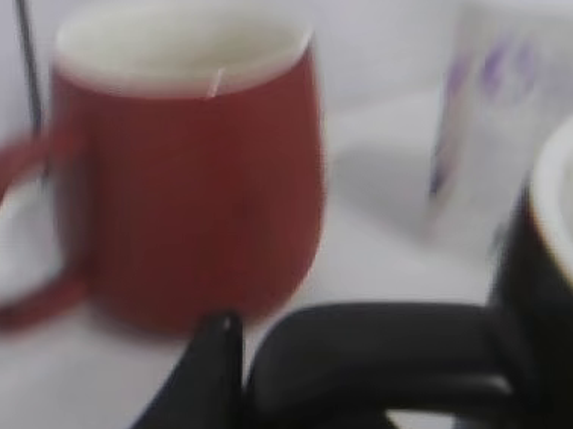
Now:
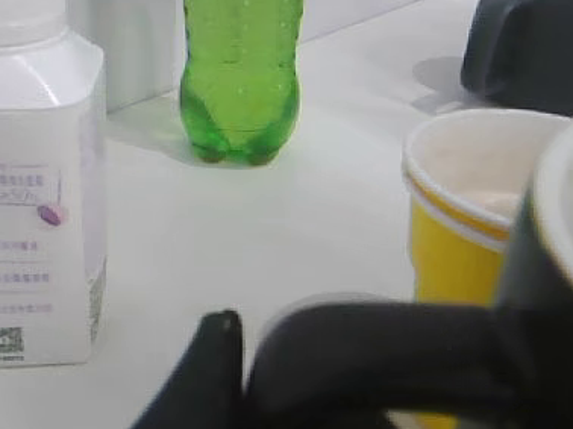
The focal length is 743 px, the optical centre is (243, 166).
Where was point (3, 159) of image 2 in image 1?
[569, 64]
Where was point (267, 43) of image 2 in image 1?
out of view
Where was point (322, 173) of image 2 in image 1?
out of view
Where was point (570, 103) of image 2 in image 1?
out of view
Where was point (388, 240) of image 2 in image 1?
out of view
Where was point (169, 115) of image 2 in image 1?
out of view
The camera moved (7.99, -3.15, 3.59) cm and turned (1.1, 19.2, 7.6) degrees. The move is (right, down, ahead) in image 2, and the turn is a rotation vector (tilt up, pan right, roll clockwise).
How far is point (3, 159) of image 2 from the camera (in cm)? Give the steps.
In image 1: (569, 64)
Lens distortion: small
Without the rotation = (569, 64) rotated by (-1.1, -19.2, -7.6) degrees = (288, 63)
Parallax in x = 288 - 3 = 285 px
Pixels from centre = 288 - 243 = 45 px
Depth = (focal length * move right - pixels from centre * move ahead) / parallax = (743 * 7.99 - 45 * 3.59) / 285 = (5936.57 - 161.55) / 285 = 5775.02 / 285 = 20.3 cm
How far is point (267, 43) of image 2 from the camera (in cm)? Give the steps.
In image 1: out of view, so can't triangulate
Depth ~ 34.2 cm
